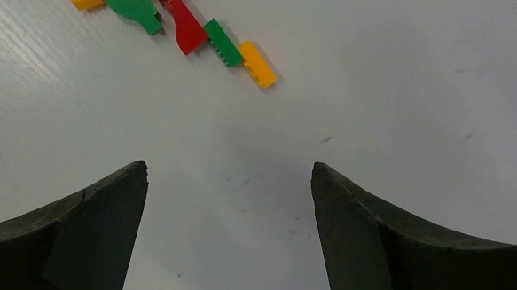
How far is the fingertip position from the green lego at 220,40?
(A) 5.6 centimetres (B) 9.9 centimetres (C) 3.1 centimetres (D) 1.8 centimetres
(B)
